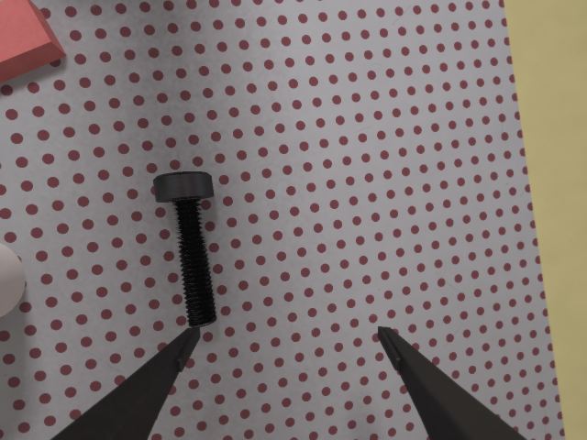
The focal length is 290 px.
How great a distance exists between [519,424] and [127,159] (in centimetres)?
40.5

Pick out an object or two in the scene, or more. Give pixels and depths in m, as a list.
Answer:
- bolt (191, 239): 0.196 m

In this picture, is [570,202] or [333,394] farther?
[570,202]

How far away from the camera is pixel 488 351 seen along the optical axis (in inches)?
10.31

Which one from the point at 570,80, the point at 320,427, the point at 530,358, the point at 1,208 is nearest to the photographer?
the point at 1,208

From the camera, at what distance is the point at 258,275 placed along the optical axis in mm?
229

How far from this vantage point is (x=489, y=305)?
26.1 cm

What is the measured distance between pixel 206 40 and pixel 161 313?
0.207m

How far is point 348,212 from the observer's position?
0.240m

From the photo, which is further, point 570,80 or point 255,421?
point 570,80

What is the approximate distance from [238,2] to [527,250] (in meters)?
0.324

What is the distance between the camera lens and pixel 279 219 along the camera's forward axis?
0.231m

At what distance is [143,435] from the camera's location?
8.9 cm

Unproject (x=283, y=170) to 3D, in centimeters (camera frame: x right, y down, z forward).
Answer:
(-0.8, -3.9, 23.1)

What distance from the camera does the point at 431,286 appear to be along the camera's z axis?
9.93 inches

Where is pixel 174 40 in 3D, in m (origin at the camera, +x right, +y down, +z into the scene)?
(-0.088, -0.133, 0.217)

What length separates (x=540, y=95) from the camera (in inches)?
42.57

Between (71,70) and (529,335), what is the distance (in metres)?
0.434
